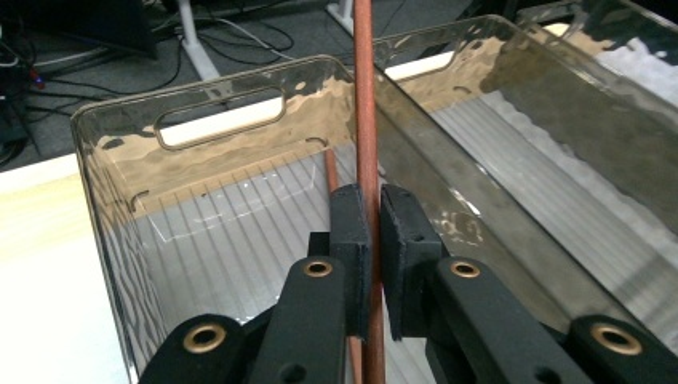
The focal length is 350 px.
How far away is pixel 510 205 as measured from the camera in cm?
17.7

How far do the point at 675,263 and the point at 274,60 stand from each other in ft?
4.78

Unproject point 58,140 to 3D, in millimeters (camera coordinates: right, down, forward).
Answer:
(-887, -164, 1087)

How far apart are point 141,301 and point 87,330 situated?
0.06m

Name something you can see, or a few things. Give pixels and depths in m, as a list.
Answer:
- thin reddish-brown wooden chopstick [366,120]: 0.110 m

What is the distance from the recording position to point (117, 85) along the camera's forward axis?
1.26 m

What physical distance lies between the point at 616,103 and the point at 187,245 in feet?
1.05

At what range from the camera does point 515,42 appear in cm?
30.9

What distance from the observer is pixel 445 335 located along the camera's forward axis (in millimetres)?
68

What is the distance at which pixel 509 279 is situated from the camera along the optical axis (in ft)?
0.54

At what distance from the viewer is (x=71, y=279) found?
20.2 centimetres

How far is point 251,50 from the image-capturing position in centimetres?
148.6

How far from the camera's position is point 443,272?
0.226 ft

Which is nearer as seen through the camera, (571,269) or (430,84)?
(571,269)

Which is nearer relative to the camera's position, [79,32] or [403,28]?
[79,32]

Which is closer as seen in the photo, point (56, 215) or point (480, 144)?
point (56, 215)

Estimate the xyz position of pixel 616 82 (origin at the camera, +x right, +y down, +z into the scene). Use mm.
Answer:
(213, -84, 264)

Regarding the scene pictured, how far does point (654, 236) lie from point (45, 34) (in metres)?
1.72
